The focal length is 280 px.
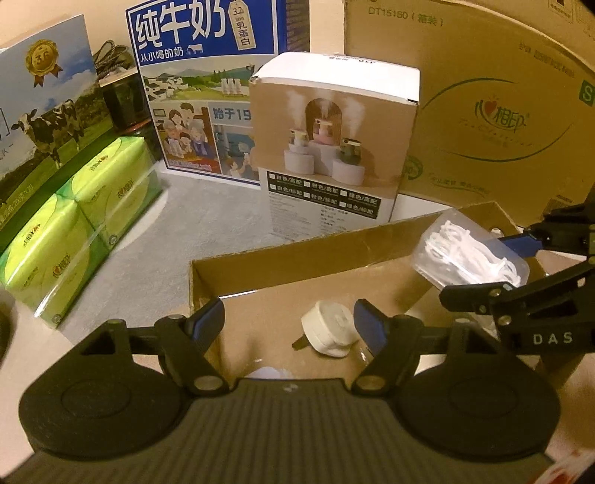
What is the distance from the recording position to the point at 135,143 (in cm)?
31.7

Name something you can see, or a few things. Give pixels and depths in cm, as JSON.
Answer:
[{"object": "shallow cardboard tray", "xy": [297, 249], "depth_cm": 23.6}, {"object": "large brown carton", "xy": [483, 111], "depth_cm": 23.8}, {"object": "white plug", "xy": [331, 329], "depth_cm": 19.8}, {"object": "humidifier box", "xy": [331, 137], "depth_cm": 20.4}, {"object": "floss box", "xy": [468, 257], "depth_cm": 16.1}]

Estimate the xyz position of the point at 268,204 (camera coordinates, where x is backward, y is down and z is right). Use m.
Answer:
(-0.289, -0.033, -0.023)

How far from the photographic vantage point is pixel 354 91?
0.171m

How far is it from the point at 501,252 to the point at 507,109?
0.636 ft

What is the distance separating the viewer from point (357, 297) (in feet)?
0.859

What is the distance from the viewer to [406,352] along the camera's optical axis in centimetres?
7.2

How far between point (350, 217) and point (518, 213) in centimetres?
28.3

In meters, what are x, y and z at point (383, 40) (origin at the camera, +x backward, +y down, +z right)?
(-0.231, -0.209, 0.100)

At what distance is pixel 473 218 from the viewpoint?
0.269 m

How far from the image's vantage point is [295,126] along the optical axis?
208mm

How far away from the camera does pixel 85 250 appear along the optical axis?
26.3 cm

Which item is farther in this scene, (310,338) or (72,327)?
(72,327)

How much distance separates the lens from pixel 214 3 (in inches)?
8.13

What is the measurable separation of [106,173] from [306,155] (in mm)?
243

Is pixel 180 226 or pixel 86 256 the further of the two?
pixel 180 226

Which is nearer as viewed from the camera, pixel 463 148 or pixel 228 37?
pixel 228 37

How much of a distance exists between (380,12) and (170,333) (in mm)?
324
